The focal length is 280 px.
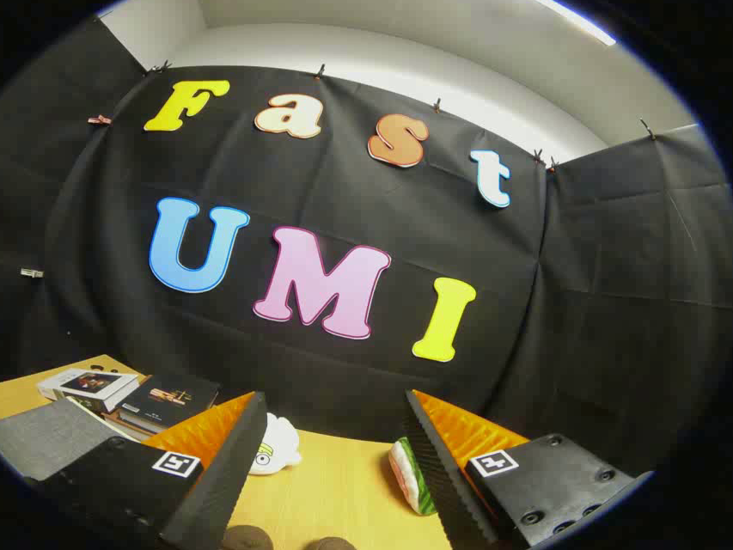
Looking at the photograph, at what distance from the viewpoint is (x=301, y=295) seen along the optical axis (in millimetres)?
798

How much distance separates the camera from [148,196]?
69.4 centimetres

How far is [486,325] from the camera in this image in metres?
0.939

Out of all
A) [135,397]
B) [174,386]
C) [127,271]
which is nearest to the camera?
[135,397]

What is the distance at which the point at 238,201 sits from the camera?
0.764 metres

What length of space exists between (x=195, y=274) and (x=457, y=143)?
41.71 inches

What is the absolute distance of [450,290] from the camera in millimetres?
904

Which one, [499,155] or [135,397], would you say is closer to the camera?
[135,397]

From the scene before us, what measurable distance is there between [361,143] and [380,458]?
1086 mm

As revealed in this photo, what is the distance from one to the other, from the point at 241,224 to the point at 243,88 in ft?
2.118

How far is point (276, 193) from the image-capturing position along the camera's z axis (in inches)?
31.07

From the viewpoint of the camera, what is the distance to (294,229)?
79.5 cm

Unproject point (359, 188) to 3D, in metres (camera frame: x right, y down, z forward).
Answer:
(-0.017, -0.308, 0.841)

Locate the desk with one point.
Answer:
(333, 495)

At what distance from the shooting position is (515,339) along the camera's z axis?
973 mm

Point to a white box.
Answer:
(88, 385)

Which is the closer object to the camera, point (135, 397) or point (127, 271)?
point (135, 397)

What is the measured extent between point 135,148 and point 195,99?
0.315 m

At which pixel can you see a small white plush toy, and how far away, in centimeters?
[276,452], 43.2 centimeters

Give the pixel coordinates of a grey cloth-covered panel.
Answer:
[45, 436]

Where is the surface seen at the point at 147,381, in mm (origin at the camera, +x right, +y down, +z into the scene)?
(-491, 276, 452)
